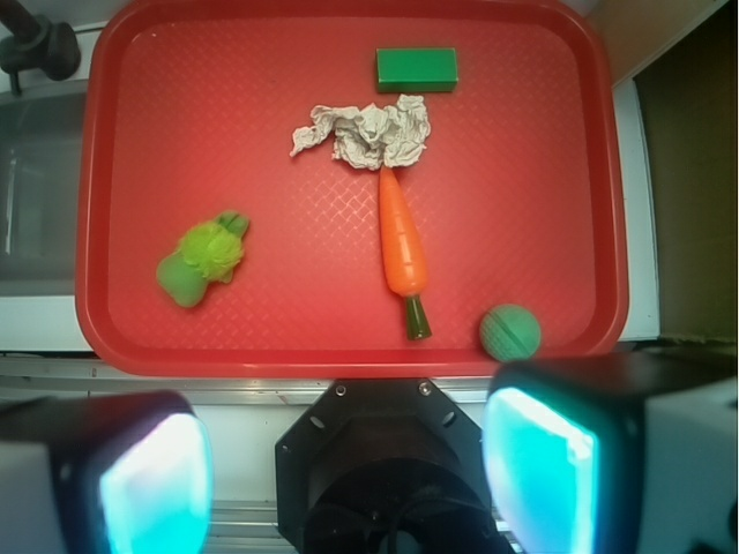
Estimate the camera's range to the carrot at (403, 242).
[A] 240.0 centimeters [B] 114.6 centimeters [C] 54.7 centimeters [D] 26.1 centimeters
[D] 26.1 centimeters
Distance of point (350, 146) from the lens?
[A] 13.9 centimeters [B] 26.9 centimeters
[B] 26.9 centimeters
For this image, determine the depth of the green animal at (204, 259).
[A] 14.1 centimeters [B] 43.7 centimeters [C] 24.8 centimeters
[C] 24.8 centimeters
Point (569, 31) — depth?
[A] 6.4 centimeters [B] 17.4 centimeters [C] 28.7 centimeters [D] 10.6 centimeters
[C] 28.7 centimeters
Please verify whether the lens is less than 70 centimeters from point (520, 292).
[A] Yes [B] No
[A] Yes
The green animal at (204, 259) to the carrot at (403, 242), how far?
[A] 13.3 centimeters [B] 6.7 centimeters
[A] 13.3 centimeters
